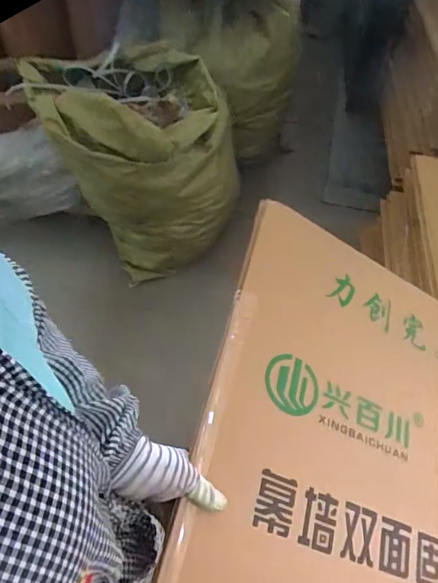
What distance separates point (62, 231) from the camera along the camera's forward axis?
198.7 centimetres

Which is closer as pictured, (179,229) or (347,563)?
(347,563)

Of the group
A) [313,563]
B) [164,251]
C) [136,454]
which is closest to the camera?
[136,454]

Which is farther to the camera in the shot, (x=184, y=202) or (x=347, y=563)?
(x=184, y=202)

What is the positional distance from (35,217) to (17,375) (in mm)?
1923

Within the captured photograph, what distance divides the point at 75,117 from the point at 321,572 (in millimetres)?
1526

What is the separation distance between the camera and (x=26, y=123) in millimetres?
1843

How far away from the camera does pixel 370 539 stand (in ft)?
2.050

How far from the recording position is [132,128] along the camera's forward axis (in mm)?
1469

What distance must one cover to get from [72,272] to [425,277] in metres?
1.392

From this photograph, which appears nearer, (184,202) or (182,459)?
(182,459)

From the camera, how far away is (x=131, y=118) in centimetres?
144.9

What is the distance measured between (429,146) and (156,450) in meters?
1.764

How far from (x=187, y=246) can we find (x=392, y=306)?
112.1cm

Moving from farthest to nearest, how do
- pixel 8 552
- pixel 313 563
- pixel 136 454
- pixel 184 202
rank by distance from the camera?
pixel 184 202, pixel 313 563, pixel 136 454, pixel 8 552

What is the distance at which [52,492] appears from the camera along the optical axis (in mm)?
258

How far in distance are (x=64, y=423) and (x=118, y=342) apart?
1.662m

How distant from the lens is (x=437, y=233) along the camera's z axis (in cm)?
145.2

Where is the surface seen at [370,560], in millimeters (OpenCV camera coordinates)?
(205, 364, 614)

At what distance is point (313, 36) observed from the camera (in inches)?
90.67

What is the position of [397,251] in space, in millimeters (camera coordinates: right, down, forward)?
(601, -136, 1536)

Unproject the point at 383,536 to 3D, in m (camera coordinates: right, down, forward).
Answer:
(0.230, 0.343, 0.638)

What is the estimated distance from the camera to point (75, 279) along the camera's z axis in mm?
1961
